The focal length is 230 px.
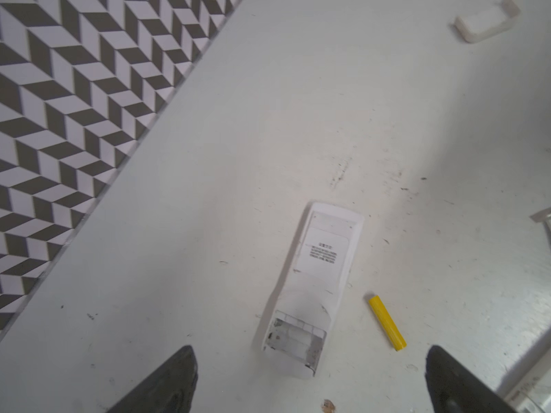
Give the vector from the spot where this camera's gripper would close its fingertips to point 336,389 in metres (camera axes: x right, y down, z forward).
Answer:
(0.040, 0.086, 0.090)

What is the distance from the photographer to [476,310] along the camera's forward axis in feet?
0.535

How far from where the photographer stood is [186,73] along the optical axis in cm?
40.5

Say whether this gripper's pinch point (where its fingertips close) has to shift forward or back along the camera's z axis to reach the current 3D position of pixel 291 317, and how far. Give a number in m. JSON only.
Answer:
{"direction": "forward", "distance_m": 0.107}

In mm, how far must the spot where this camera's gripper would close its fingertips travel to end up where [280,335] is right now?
125

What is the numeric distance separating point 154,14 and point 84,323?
0.383 metres

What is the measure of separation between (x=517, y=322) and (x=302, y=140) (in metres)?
0.249

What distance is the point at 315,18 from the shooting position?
1.098 ft

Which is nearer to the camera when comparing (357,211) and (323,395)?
(323,395)

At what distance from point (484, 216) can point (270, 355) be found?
0.719 feet

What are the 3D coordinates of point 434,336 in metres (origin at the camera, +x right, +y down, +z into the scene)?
(0.129, 0.098, 0.167)

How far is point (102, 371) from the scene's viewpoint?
0.258 metres

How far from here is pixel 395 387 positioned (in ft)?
0.544

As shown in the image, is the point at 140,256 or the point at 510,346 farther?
the point at 140,256

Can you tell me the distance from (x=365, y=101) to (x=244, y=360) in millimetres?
286

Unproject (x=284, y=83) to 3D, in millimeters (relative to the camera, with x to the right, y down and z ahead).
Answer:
(15, -150, 315)

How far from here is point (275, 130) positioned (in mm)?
292

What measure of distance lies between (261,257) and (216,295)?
59 millimetres

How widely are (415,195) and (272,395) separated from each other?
21.6cm

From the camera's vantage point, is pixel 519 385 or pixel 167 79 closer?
pixel 519 385

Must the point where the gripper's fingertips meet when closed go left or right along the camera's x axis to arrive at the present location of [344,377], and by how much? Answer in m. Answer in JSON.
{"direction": "right", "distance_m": 0.047}

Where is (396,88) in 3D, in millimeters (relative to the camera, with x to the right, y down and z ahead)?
(137, -123, 255)

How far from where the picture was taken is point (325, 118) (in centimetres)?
27.4

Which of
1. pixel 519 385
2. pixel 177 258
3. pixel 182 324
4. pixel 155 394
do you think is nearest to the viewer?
pixel 155 394

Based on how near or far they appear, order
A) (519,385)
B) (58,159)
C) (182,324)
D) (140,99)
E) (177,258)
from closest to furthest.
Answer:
(519,385)
(182,324)
(177,258)
(58,159)
(140,99)

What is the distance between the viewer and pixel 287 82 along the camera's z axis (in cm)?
31.3

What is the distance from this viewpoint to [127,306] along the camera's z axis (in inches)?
10.86
